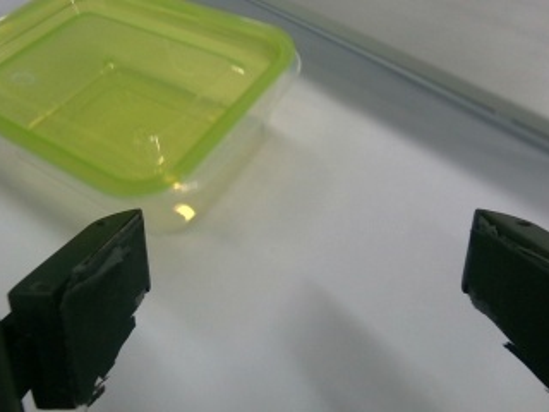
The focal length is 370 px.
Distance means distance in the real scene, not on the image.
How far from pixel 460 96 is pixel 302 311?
14.9 cm

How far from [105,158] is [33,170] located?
0.041 metres

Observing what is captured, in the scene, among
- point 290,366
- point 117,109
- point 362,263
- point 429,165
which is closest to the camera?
point 290,366

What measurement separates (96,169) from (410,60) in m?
0.178

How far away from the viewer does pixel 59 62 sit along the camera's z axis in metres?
0.234

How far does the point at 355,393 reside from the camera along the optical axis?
13.1 centimetres

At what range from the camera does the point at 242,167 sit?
19.1 cm

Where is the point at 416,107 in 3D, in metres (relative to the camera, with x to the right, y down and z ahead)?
(0.080, -0.056, 0.210)

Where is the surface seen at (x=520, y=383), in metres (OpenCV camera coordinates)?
(0.087, 0.063, 0.131)

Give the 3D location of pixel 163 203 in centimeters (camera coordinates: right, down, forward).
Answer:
(-5.3, -0.1, 18.0)

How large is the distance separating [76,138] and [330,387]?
179mm

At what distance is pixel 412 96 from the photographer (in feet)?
0.705

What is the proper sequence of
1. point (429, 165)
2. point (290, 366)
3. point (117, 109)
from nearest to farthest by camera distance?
point (290, 366), point (429, 165), point (117, 109)

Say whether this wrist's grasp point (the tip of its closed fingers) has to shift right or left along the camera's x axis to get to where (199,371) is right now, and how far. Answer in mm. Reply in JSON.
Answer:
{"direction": "left", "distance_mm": 36}

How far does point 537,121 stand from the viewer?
0.184m

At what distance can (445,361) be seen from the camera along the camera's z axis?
136mm

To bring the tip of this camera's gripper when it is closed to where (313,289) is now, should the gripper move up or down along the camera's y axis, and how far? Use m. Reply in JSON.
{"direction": "down", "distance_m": 0.026}

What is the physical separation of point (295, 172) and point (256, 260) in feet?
0.169

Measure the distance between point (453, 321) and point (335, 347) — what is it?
0.047 metres

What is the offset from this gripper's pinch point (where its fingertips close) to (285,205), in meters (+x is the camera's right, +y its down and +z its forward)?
(-0.003, -0.009, 0.065)

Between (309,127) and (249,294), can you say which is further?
(309,127)

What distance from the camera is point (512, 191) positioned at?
0.576 feet

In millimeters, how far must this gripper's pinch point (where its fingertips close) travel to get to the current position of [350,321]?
53

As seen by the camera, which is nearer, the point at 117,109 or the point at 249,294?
the point at 249,294

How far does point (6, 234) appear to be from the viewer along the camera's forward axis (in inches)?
6.93

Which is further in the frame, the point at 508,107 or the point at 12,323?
the point at 508,107

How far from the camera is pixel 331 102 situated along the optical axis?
0.216 metres
